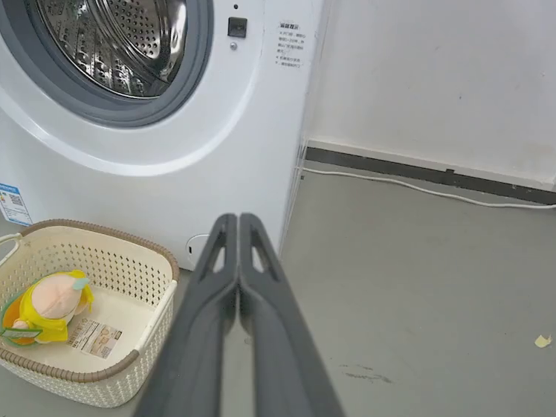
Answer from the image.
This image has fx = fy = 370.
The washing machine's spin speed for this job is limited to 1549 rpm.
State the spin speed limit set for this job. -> 1549 rpm
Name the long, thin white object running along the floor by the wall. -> A cable
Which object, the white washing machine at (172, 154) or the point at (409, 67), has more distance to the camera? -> The point at (409, 67)
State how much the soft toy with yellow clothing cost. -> Can't tell from the photo
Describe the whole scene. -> A white front-loading washing machine stands on a grey floor, with its metal drum visible through the round opening. A cream perforated basket holding a soft toy in yellow sits in front of it. A white cable runs along the base of the white wall on the right, and grey gripper fingers reach in from the bottom.
